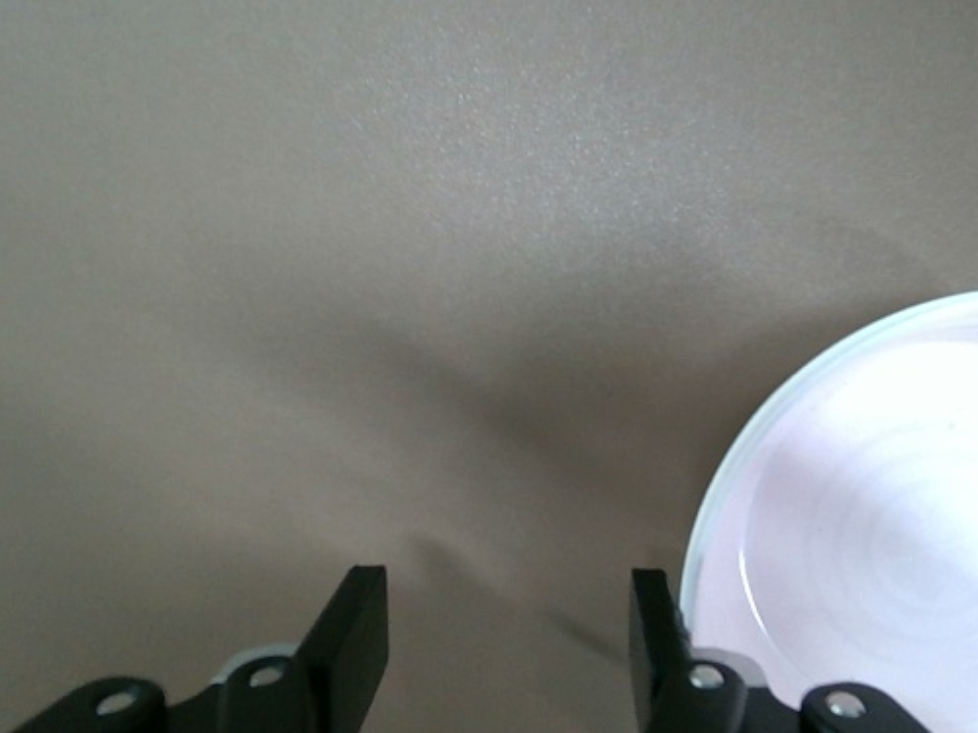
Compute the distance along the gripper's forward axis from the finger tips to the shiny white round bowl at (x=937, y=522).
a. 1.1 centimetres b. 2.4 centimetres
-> a.
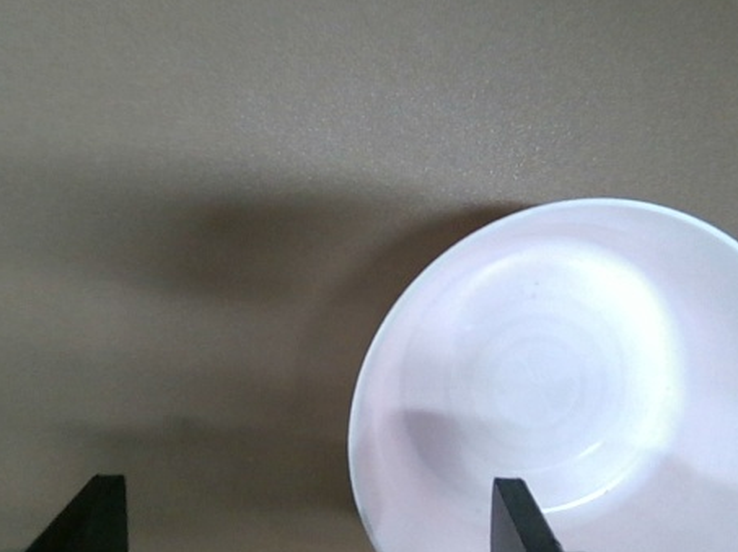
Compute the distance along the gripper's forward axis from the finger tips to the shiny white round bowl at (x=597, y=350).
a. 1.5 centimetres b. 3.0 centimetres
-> b.
